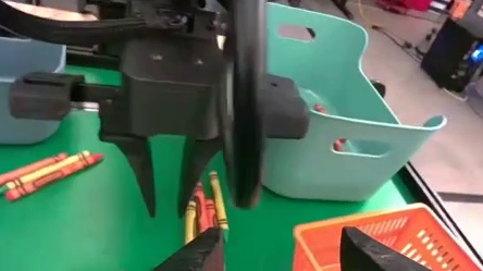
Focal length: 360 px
If this photo were turned upside down, would the red-orange crayon located at [24, 189] show up to the right or left of the yellow crayon located at [220, 209]? Right.
Which way should the camera pan to bring the red-orange crayon located at [24, 189] to the centre of the view, left or right? Left.
Is the gripper's right side, from the camera's view, the side facing the yellow crayon located at [220, 209]? No.
